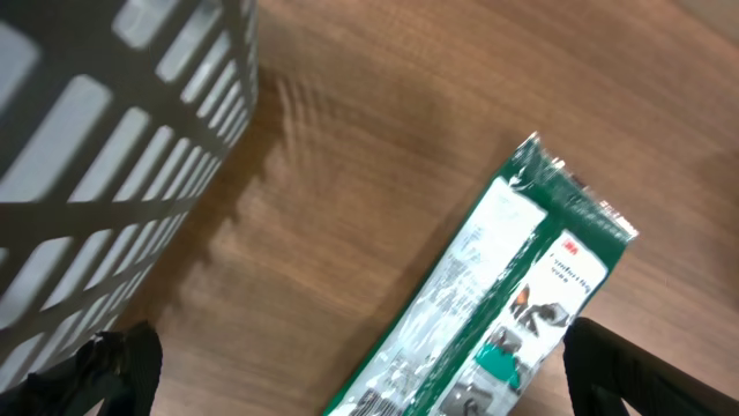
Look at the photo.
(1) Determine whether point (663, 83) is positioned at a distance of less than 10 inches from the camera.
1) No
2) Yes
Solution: 1)
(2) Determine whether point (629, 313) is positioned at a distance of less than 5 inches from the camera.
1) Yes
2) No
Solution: 2)
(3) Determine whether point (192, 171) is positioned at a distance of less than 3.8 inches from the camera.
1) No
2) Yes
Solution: 1)
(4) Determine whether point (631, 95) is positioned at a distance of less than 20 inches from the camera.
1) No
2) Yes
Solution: 2)
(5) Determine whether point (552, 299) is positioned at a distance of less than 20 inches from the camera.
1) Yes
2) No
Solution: 1)
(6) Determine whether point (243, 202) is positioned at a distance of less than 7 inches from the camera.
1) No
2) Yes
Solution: 1)
